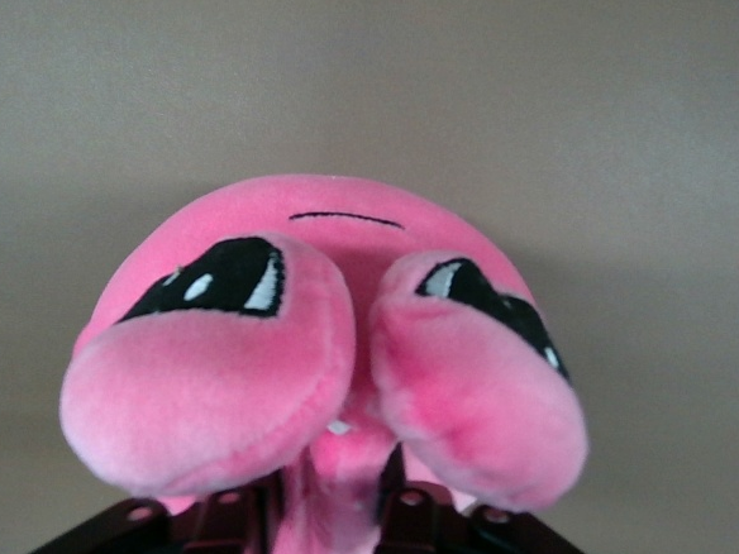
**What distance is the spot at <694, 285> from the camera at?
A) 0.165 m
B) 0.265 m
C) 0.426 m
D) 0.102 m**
B) 0.265 m

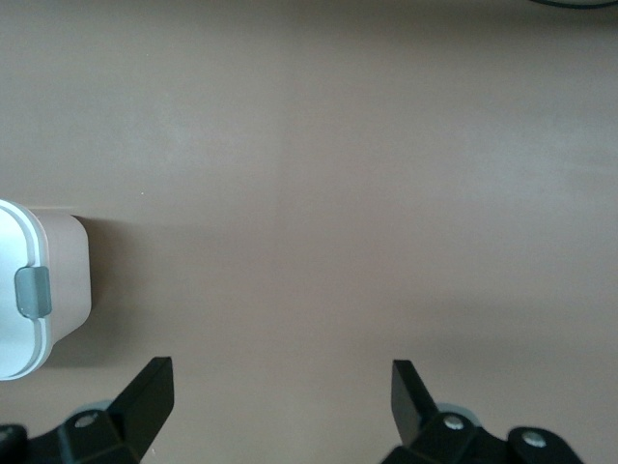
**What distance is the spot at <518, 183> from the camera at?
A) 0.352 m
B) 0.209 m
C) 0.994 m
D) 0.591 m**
D) 0.591 m

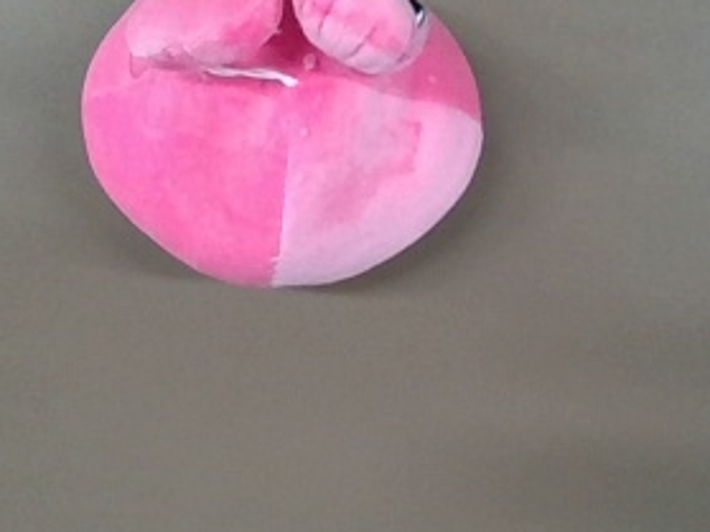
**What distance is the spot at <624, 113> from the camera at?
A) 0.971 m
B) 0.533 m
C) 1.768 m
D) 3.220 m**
B) 0.533 m

